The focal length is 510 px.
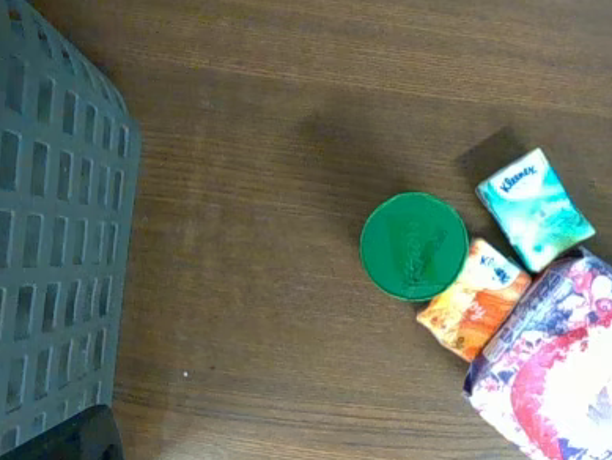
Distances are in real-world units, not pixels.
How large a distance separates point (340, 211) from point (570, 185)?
6.97 inches

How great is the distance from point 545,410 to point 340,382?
151mm

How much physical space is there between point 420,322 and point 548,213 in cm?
12.3

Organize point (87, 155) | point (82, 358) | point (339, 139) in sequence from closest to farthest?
point (87, 155)
point (82, 358)
point (339, 139)

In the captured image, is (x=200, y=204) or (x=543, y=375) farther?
(x=200, y=204)

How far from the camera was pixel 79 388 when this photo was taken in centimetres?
36.4

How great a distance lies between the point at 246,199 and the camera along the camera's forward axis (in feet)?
1.34

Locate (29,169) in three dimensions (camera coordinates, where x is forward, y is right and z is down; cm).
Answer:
(28.4, -14.0, -3.1)

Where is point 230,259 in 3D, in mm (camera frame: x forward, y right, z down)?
(408, -57, 23)

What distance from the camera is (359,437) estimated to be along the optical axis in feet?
1.25

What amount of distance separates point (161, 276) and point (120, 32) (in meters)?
0.20

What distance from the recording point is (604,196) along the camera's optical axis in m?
0.36

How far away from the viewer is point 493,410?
1.043 ft

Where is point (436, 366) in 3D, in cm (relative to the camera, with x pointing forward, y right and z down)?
(37.6, 10.0, 10.4)

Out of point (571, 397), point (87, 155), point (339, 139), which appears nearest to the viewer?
point (571, 397)

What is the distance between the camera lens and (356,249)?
392 mm

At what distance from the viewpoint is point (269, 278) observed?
402mm

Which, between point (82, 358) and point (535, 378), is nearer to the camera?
point (535, 378)

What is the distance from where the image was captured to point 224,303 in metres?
0.41

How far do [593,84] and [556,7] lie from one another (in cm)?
6.7

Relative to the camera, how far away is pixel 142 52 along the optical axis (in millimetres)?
431

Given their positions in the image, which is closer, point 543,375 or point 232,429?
point 543,375

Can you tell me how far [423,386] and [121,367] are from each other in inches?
9.29
